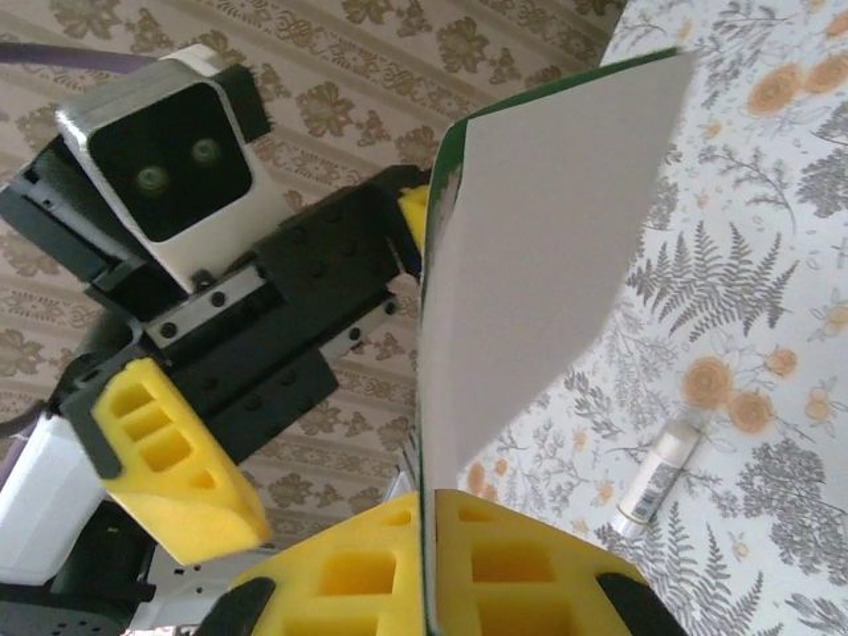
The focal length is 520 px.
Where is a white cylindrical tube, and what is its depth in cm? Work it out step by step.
Pixel: (669, 451)
Edge pixels: (621, 533), (687, 423)
Apparent size = √((687 − 621)² + (533 − 423)²) = 128 px
Physical size ≈ 9.9 cm
Distance = focal length × physical size ÷ apparent size = 520 × 9.9 ÷ 128 = 40.2 cm
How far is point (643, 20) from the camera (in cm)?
58.8
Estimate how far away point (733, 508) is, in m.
0.348
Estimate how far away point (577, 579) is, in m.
0.062
